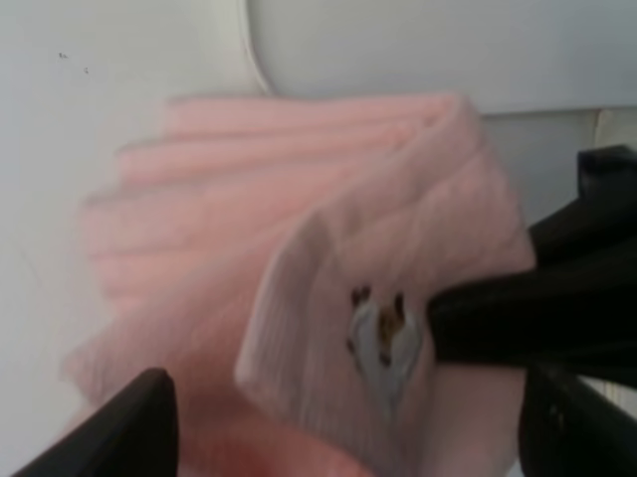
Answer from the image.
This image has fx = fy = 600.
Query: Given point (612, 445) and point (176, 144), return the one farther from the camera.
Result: point (176, 144)
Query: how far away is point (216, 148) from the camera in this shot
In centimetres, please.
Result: 21.4 cm
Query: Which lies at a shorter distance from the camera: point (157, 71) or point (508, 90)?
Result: point (157, 71)
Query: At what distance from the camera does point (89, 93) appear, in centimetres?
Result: 19.2 cm
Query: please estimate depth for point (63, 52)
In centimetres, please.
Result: 18.7 cm
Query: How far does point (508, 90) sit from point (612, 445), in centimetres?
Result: 22.0 cm
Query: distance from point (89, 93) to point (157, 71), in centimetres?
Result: 2.4 cm
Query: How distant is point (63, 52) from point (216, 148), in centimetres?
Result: 5.6 cm
